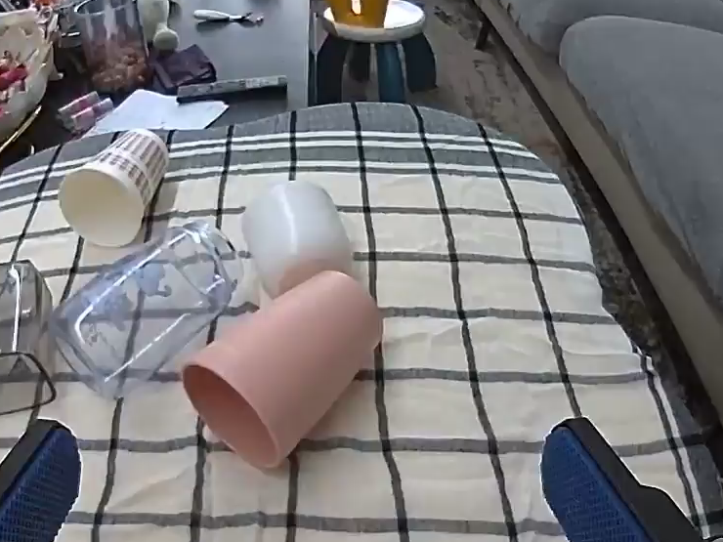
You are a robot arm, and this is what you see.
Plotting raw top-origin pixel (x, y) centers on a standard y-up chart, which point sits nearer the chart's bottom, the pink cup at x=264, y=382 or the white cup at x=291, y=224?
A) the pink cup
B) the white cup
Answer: B
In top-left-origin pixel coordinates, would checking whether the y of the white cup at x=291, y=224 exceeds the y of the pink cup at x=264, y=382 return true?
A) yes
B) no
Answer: B
